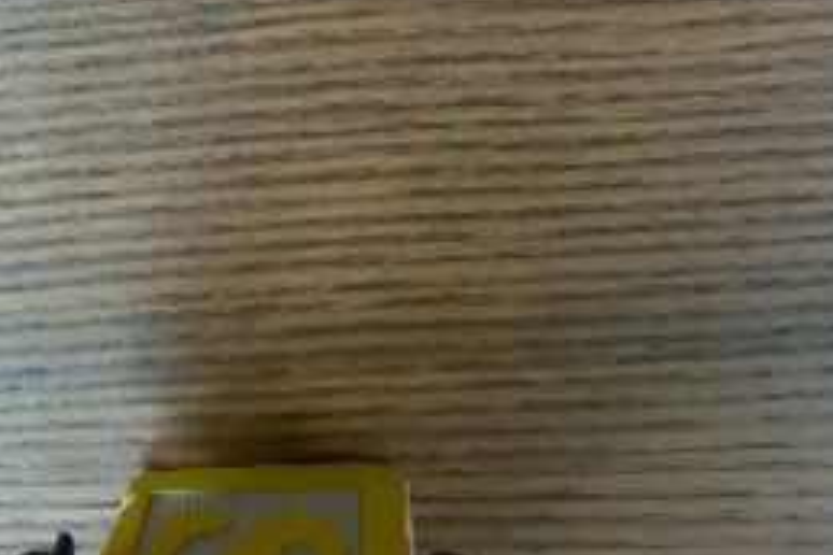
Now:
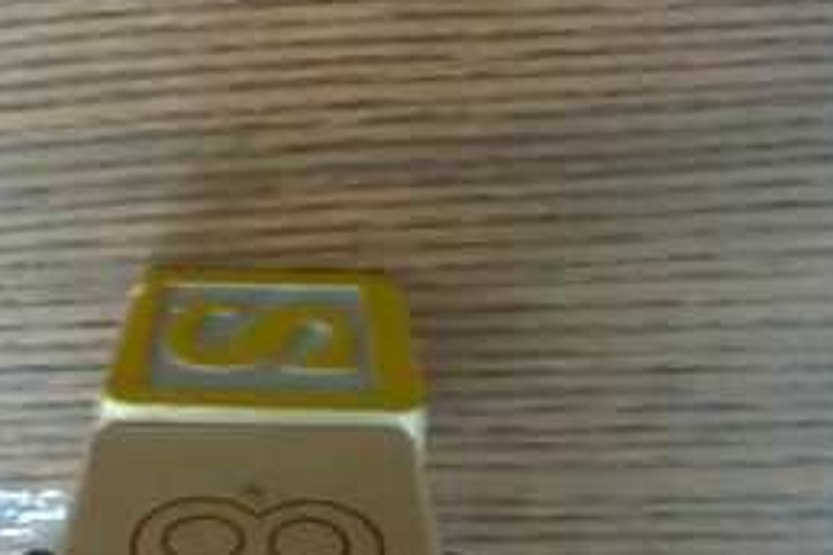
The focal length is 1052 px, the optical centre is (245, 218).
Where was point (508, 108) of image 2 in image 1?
[541, 288]
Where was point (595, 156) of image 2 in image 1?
[644, 339]
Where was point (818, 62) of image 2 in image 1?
out of view
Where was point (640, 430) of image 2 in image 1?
out of view
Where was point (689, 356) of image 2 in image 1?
[762, 551]
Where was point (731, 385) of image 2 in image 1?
out of view
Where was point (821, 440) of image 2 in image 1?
out of view
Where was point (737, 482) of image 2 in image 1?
out of view
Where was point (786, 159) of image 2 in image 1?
out of view
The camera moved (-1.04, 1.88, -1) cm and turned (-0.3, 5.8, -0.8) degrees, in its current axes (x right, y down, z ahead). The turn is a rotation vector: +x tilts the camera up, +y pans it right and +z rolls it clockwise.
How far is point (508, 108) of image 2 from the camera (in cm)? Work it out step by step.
In image 1: (541, 288)
Lens distortion: small
Corrected for the turn = (541, 288) rotated by (0.3, -5.8, 0.8) degrees = (428, 284)
Shift in y = 284 - 108 = 176 px
Pixels from centre = 284 - 218 = 66 px
Depth = (focal length * move down - pixels from centre * move ahead) / shift = (1052 * 1.88 - 66 * (-1)) / 176 = (1977.76 - (-66)) / 176 = 2043.76 / 176 = 11.6 cm
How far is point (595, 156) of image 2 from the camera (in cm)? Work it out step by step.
In image 1: (644, 339)
Lens distortion: small
Corrected for the turn = (644, 339) rotated by (0.3, -5.8, 0.8) degrees = (525, 334)
Shift in y = 334 - 156 = 178 px
Pixels from centre = 334 - 218 = 116 px
Depth = (focal length * move down - pixels from centre * move ahead) / shift = (1052 * 1.88 - 116 * (-1)) / 178 = (1977.76 - (-116)) / 178 = 2093.76 / 178 = 11.8 cm
